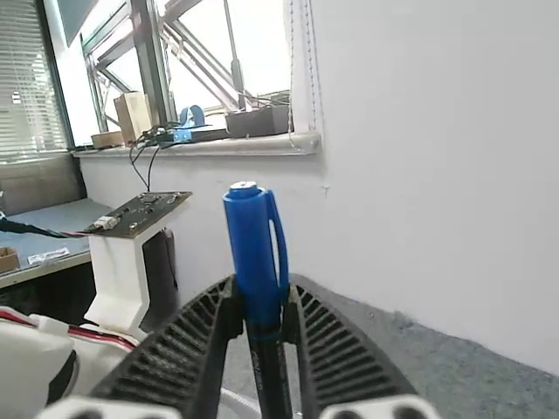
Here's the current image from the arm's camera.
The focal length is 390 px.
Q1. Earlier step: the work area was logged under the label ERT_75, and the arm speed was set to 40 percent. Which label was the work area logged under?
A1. The work area was logged under the label ERT_75.

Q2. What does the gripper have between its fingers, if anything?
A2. The gripper is holding a pen or marker with a blue cap.

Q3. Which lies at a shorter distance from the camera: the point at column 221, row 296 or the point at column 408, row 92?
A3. Closer: the point at column 221, row 296

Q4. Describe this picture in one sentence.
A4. Ribbed black gripper fingers are in front of a grey surface and a white wall, with a window, a cluttered sill and some electronics on the left.

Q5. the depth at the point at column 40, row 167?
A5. Maybe 2.030 m.

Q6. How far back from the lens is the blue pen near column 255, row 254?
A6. Depth: 0.112 m.

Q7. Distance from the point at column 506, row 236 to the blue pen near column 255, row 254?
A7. The distance is about 0.435 m.

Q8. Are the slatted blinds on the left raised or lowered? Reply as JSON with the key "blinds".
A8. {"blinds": "lowered"}

